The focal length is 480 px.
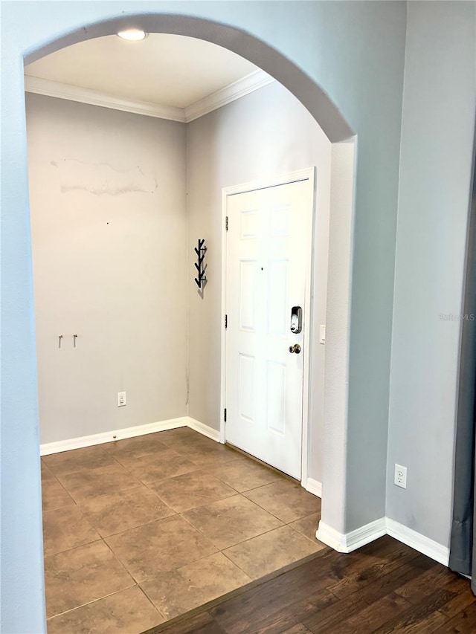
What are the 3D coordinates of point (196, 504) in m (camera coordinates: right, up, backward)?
(-0.25, -1.12, -2.89)

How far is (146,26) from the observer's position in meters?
1.60

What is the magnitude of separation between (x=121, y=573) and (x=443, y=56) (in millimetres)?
2806

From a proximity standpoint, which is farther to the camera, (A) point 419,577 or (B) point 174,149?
(B) point 174,149

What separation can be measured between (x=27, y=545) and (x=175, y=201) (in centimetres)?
317

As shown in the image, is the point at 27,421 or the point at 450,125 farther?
the point at 450,125

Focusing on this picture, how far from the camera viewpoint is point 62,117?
354 cm

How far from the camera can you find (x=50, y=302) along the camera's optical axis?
3.59 meters

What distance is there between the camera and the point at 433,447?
2326 mm

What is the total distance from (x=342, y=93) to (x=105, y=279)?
2353 millimetres

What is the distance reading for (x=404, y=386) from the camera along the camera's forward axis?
8.02 ft

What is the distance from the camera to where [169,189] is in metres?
4.07

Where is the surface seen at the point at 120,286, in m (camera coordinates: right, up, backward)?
(-0.95, 0.25, -3.88)

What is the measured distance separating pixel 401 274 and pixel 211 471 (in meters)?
1.88

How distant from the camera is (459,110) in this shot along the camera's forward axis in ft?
7.06

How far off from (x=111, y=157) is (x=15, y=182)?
103 inches

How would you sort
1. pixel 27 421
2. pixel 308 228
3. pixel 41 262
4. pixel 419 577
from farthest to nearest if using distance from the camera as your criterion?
1. pixel 41 262
2. pixel 308 228
3. pixel 419 577
4. pixel 27 421

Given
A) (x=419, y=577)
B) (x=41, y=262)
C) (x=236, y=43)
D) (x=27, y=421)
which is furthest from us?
(x=41, y=262)

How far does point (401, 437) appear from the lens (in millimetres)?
2475

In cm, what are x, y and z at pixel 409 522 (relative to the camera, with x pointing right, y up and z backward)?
(87, -105, -246)

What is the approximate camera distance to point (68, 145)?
3576mm

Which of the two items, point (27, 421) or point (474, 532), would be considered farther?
point (474, 532)

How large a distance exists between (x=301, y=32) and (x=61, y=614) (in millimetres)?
2557
